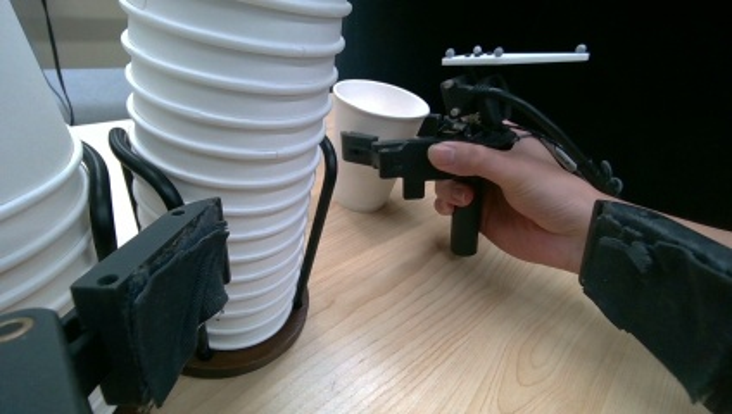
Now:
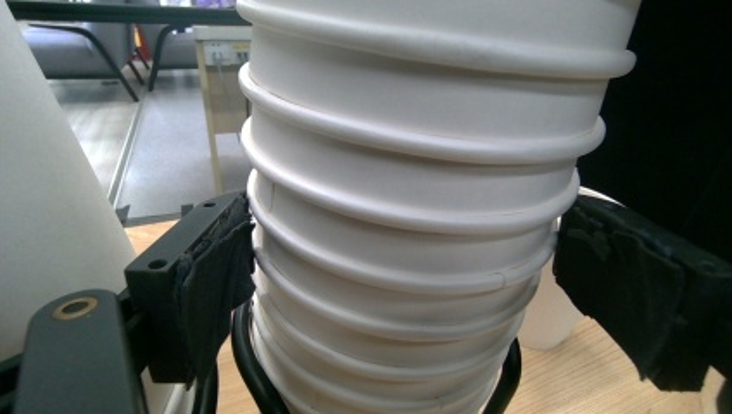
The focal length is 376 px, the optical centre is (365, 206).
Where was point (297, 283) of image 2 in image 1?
[171, 60]
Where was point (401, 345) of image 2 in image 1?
[248, 101]
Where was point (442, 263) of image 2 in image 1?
[267, 32]
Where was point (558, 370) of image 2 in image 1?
[382, 224]
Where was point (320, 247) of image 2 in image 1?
[186, 23]
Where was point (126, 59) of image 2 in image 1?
out of view
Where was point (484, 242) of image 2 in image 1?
[290, 21]
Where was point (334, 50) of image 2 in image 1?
out of view
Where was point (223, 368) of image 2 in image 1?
hidden
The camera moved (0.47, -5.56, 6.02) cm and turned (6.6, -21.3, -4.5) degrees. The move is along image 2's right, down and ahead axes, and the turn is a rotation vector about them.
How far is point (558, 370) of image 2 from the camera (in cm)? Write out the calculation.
Same point in image 1: (382, 224)
Lens distortion: small
Without the rotation = (382, 224) rotated by (-6.6, 21.3, 4.5) degrees = (529, 279)
Disparity in y = 279 - 370 = -91 px
Pixels from centre = 279 - 206 = 73 px
Depth = (focal length * move down - pixels from centre * move ahead) / disparity = (376 * (-5.56) - 73 * 6.02) / (-91) = (-2090.56 - 439.46) / (-91) = -2530.02 / (-91) = 27.8 cm
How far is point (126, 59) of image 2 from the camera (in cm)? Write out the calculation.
Same point in image 1: out of view, so can't triangulate
Depth by eye ≈ 285.8 cm
